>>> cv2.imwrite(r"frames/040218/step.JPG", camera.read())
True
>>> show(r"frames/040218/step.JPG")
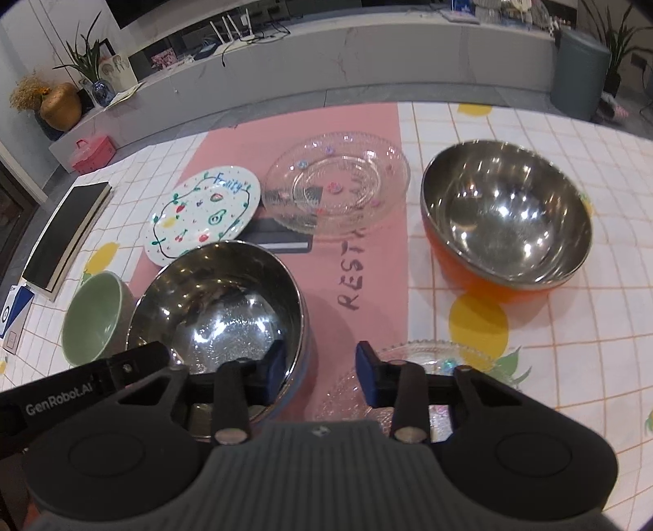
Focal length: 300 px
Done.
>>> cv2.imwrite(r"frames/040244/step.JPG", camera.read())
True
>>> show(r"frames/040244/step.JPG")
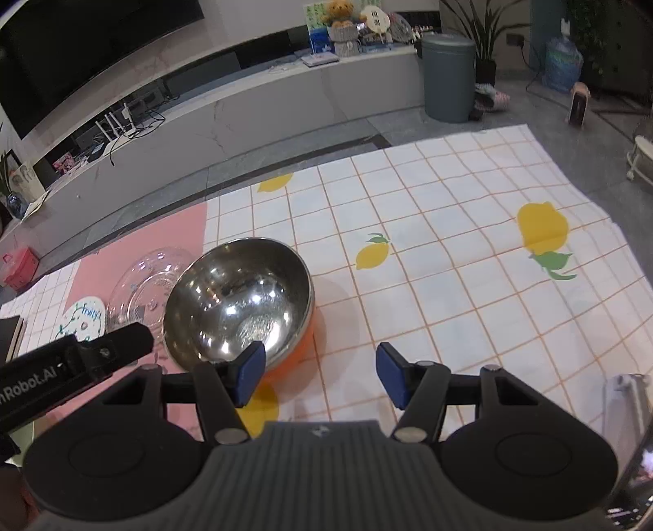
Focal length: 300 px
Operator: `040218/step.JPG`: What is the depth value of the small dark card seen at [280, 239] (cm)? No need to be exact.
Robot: ~28 cm
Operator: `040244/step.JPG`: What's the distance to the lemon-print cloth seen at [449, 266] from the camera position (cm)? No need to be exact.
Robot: ~28 cm
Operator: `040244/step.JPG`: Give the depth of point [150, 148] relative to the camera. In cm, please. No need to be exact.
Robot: ~116 cm
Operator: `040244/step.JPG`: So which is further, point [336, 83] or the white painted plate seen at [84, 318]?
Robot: Point [336, 83]
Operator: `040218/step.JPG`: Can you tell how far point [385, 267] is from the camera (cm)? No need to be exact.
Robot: ~24 cm
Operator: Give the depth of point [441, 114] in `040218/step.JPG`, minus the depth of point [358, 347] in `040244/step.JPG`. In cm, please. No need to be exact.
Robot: 8 cm
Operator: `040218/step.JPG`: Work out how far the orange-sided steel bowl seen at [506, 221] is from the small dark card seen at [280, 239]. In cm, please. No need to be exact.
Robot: ~20 cm
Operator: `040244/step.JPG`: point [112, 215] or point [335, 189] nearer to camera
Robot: Point [335, 189]
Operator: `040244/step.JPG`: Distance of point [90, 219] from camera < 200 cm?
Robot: Yes
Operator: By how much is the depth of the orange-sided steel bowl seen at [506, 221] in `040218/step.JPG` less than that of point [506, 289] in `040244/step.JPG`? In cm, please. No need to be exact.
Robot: 5 cm
